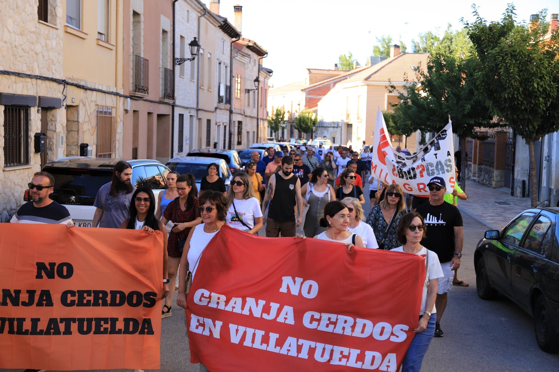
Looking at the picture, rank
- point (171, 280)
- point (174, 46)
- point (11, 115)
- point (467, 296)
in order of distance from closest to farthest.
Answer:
point (171, 280) → point (467, 296) → point (11, 115) → point (174, 46)

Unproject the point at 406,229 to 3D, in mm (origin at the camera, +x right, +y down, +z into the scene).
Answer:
(1087, 373, 5445)

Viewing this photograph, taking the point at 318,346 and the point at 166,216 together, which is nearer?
the point at 318,346

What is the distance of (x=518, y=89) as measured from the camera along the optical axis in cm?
1321

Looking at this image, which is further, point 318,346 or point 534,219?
point 534,219

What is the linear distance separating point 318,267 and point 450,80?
20.1 metres

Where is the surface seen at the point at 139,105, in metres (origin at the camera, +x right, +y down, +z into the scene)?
(-4.89, -2.83, 22.23)

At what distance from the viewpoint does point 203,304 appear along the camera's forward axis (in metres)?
5.08

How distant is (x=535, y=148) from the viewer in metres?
24.1

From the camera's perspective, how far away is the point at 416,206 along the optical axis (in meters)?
11.5

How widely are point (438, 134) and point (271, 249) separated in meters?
5.74

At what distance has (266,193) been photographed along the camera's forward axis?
32.5 ft

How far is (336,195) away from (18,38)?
7438 mm

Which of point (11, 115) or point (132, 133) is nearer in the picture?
point (11, 115)

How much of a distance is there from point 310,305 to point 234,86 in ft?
133

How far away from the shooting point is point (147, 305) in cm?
545

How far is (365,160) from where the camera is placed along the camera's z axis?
104ft

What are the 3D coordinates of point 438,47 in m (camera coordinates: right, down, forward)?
(6.46, -5.65, 25.81)

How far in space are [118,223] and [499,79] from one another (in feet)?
31.4

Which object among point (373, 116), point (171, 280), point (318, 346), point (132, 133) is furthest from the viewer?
point (373, 116)

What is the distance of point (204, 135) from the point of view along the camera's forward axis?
34562 mm

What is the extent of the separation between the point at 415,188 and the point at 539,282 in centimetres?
359

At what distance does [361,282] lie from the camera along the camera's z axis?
16.3ft
